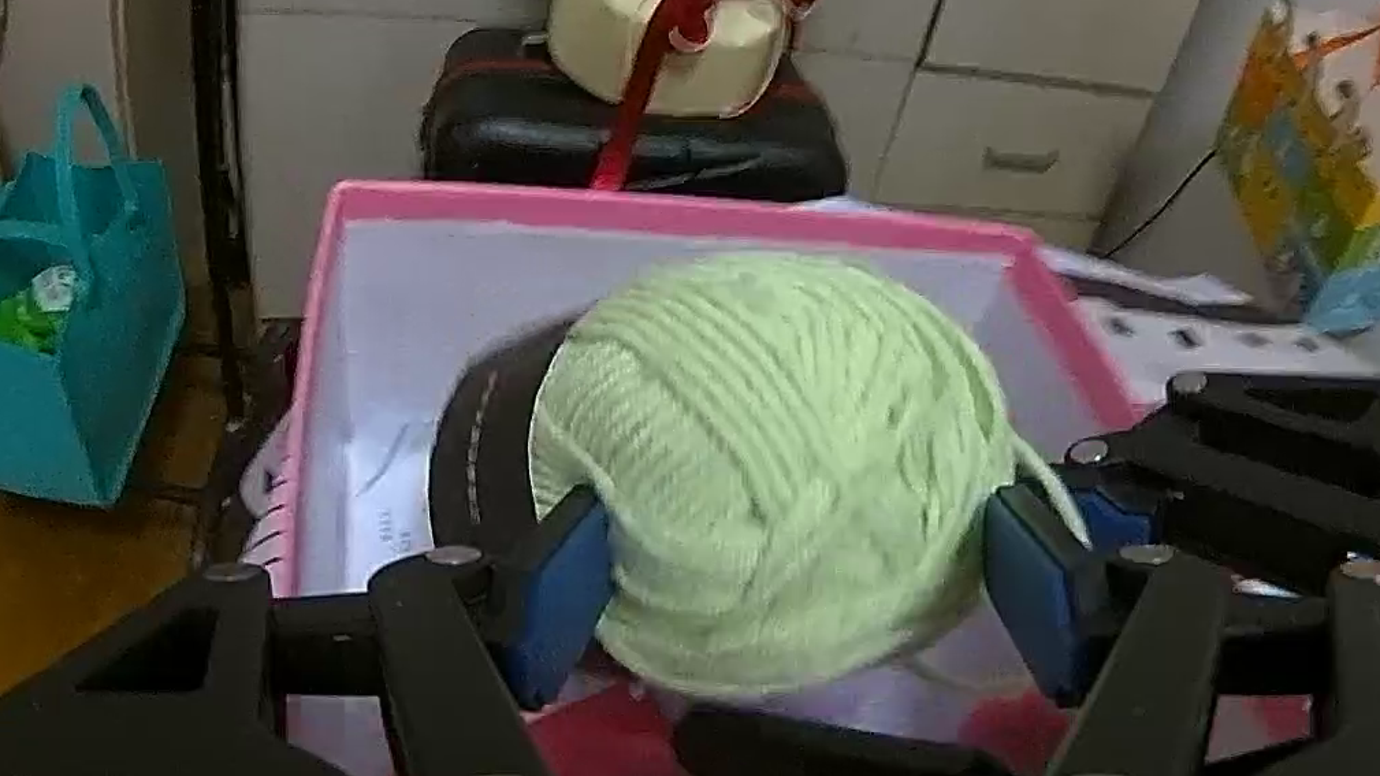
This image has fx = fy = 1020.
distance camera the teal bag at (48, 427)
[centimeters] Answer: That's 68.5 centimeters.
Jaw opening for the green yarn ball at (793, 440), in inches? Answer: roughly 2.5 inches
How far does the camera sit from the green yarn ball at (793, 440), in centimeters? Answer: That's 14.1 centimeters.
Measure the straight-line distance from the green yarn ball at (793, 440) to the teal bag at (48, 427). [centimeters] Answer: Just about 84.0 centimeters.
